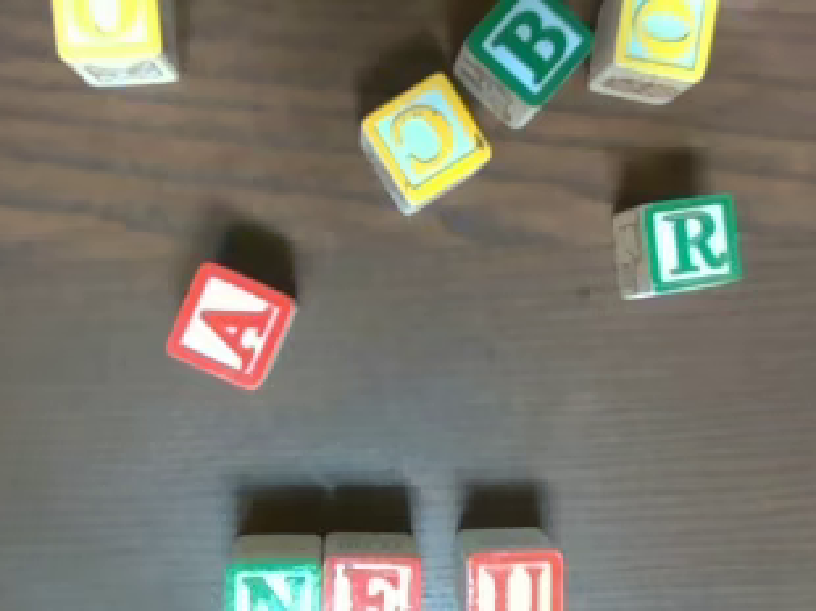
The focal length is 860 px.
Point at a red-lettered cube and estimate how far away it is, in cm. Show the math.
Position in the image: (238, 314)
Edge pixels: (182, 305), (277, 347)
Size in the image = √((277 - 182)² + (347 - 305)²) = 104 px
True size ≈ 3.0 cm
Distance from the camera = focal length · true size / size in the image = 860 · 3.0 / 104 = 24.8 cm
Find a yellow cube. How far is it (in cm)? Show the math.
Position in the image: (114, 1)
Edge pixels: (56, 24), (172, 14)
Size in the image = √((172 - 56)² + (24 - 14)²) = 116 px
True size ≈ 3.2 cm
Distance from the camera = focal length · true size / size in the image = 860 · 3.2 / 116 = 23.7 cm
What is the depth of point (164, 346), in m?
0.28
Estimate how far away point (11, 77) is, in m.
0.27
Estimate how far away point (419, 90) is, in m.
0.25
